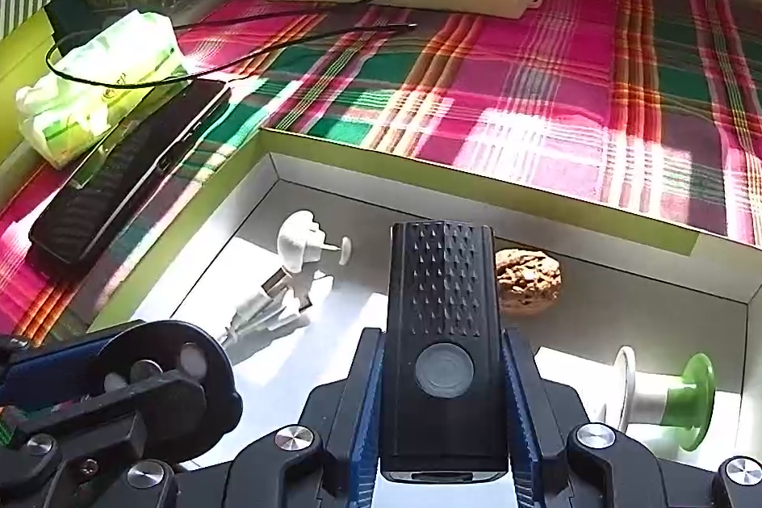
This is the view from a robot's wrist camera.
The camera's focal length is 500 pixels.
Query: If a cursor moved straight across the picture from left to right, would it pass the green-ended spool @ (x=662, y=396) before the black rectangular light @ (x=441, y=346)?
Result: no
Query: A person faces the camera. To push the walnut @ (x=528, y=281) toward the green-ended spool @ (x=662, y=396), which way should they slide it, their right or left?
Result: left
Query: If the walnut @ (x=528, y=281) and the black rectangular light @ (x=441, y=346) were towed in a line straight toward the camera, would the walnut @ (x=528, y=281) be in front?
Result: no
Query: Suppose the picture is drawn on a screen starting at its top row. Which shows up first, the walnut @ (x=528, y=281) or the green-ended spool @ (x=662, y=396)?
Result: the walnut
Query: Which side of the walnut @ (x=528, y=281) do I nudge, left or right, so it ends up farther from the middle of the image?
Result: left
